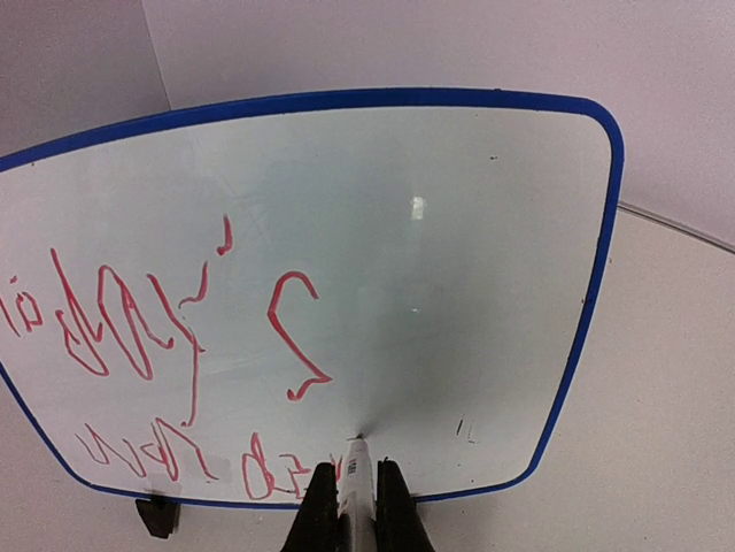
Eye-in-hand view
Which one's further back, the surface at (211, 165) or the surface at (509, 271)? Answer: the surface at (509, 271)
Estimate how far from the lens the surface at (467, 334) is. (Unit: centimeters) Answer: 14.9cm
Which of these two is further from the camera: the surface at (627, 305), the surface at (534, 147)? Answer: the surface at (627, 305)
